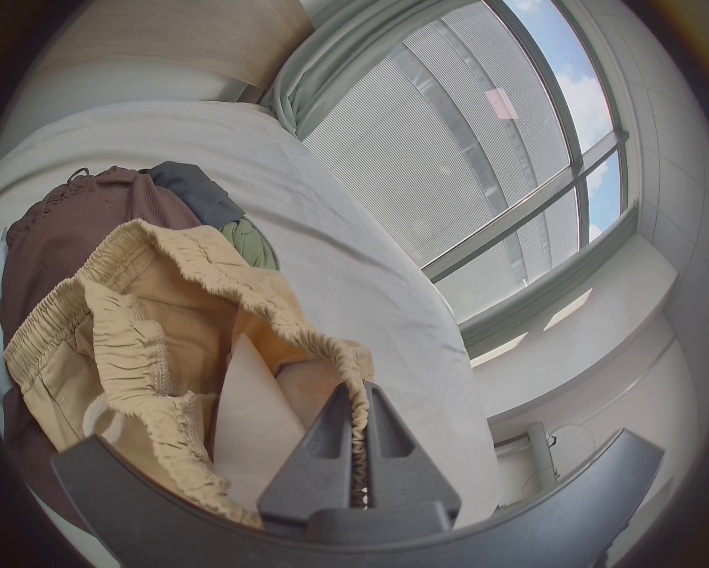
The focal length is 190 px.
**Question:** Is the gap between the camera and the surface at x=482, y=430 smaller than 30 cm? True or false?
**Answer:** false

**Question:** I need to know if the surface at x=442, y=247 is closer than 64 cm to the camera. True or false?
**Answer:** false

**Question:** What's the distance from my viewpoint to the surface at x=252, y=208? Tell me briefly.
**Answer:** Somewhere near 32.0 cm.

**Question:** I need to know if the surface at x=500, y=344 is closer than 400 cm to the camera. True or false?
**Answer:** true

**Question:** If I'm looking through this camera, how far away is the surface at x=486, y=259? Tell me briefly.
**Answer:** Estimated at 131.8 cm.

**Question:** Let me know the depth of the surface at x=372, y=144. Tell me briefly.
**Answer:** Depth: 95.3 cm.

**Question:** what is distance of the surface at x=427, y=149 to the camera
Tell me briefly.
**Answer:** It's roughly 95.8 cm from the lens.

